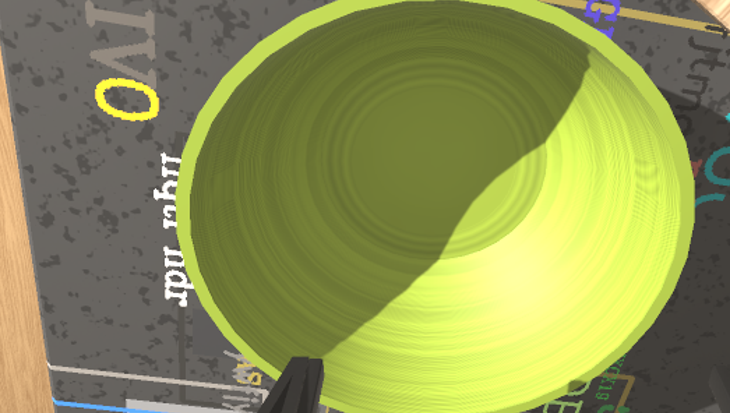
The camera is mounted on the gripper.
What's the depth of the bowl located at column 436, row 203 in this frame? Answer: 201 mm
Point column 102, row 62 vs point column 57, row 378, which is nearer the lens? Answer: point column 102, row 62
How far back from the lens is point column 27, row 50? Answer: 192 mm
